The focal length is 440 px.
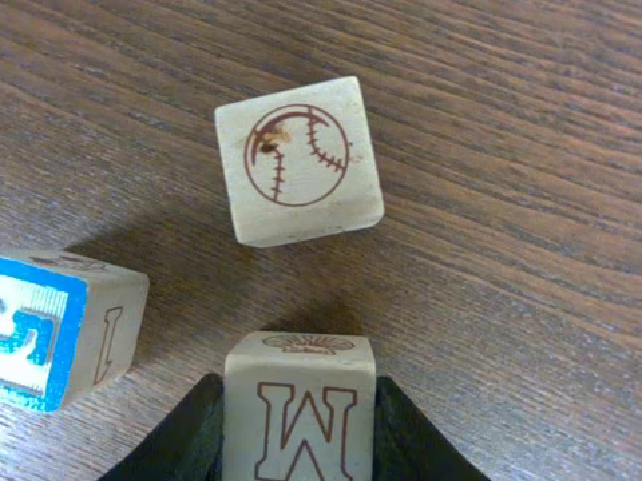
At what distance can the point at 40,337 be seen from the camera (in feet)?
0.29

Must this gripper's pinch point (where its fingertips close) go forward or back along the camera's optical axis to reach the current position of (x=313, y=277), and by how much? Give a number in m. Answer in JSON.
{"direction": "forward", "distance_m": 0.024}

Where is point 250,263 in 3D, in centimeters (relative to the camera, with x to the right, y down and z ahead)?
(-2.0, 0.7, 12.0)

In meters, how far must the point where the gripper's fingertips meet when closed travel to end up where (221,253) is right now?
0.05

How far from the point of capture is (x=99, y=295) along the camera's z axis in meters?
0.09

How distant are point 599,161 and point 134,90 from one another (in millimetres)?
130

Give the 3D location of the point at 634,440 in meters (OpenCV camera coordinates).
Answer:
(0.080, 0.051, 0.114)

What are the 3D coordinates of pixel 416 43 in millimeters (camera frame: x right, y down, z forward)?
(26, -55, 121)

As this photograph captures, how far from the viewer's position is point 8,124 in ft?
0.41

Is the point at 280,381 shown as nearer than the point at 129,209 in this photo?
Yes

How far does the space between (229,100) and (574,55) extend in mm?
95

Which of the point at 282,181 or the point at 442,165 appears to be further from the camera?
the point at 442,165

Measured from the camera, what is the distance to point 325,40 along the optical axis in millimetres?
122

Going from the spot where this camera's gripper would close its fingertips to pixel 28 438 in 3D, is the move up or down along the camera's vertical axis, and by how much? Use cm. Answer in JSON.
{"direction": "down", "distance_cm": 2.3}

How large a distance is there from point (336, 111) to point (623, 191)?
0.271ft

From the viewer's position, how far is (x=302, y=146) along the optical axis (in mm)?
89

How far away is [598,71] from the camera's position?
11.9cm

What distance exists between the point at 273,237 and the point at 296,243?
3.0 cm

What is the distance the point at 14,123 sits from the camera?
0.12 m

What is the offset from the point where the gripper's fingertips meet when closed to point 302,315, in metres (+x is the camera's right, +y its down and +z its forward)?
(0.001, -0.014, 0.024)

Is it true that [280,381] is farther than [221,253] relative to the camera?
No

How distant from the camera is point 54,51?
12.5cm

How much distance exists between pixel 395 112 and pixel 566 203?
0.168ft

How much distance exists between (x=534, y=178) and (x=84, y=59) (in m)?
0.13

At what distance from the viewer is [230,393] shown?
88 millimetres
